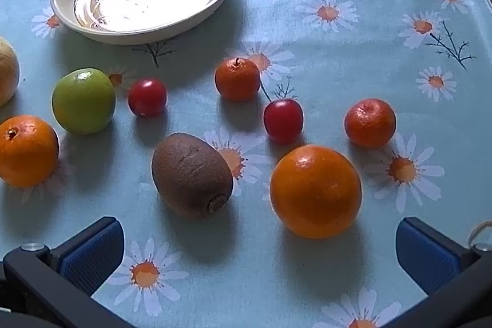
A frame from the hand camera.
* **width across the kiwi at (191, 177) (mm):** 63
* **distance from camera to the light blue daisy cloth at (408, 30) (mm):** 408
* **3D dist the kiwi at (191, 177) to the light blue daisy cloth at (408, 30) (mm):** 268
